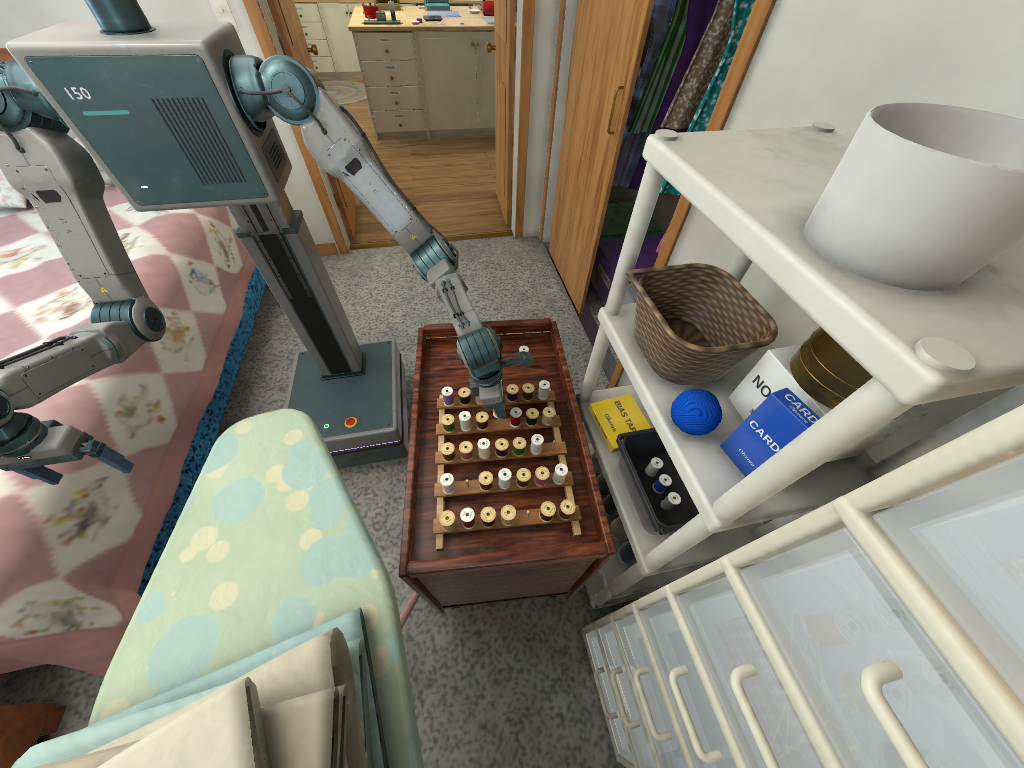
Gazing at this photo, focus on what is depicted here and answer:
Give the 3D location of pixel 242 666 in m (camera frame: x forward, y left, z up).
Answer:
(0.466, 0.345, -0.362)

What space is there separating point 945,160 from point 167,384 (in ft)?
5.842

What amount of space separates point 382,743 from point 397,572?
3.158 ft

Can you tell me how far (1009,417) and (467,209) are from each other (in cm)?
322.6

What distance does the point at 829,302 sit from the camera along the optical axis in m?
0.331

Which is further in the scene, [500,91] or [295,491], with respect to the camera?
[500,91]

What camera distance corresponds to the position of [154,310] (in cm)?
84.6

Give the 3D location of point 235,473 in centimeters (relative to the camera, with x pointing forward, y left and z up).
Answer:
(65.5, 49.7, -16.1)

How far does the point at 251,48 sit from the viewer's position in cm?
171.6

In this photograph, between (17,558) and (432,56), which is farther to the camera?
(432,56)

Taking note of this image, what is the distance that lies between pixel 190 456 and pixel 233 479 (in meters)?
0.920

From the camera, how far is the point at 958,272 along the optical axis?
31.1 cm

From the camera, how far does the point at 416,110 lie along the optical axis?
12.141 ft

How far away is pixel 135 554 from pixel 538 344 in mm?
1301

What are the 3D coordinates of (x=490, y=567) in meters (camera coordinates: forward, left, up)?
(0.716, 0.042, -0.361)

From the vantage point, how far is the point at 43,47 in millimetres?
576

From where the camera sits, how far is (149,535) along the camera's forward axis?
1076 millimetres

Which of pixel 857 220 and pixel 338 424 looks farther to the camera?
pixel 338 424

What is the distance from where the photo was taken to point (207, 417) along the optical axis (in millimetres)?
1408

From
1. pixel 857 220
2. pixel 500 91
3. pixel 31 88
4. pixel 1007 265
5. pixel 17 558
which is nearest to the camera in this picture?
pixel 857 220

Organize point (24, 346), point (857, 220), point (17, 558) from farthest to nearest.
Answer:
point (24, 346)
point (17, 558)
point (857, 220)

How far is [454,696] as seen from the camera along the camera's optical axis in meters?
1.127

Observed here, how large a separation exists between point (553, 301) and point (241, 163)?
5.791 feet
